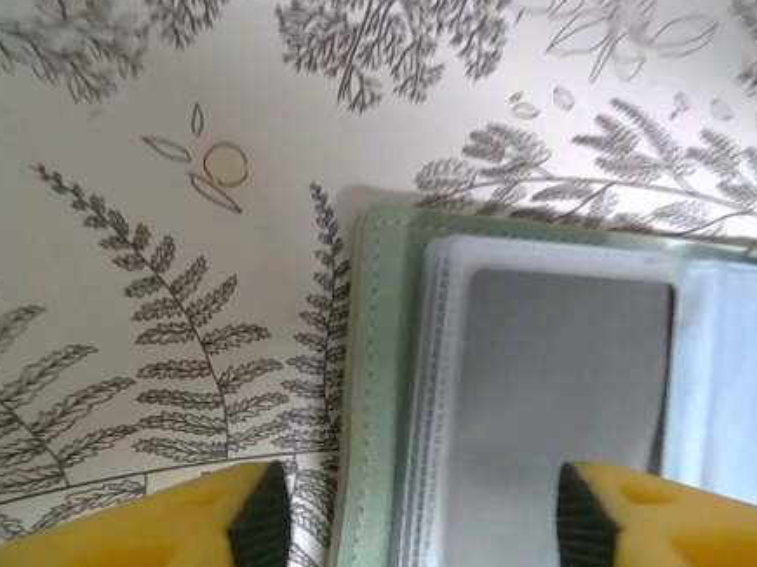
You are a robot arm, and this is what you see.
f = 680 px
What depth would a depth sensor at the camera report for the card holder seen at x=375, y=350? A rough figure will do. Use a full sentence. Along the camera's viewing axis, the card holder seen at x=375, y=350 is 13 centimeters out.
The gripper tips — how far from the dark card seen at x=568, y=402? A rough figure will do. Use a full sentence. From the fingertips, the distance to the dark card seen at x=568, y=402 comes to 5 centimeters.
What's the lateral misalignment of the card holder seen at x=375, y=350 relative to the jaws? A rough figure will do. Use a full sentence. Measured sideways from the fingers, the position of the card holder seen at x=375, y=350 is 1 centimeter left.
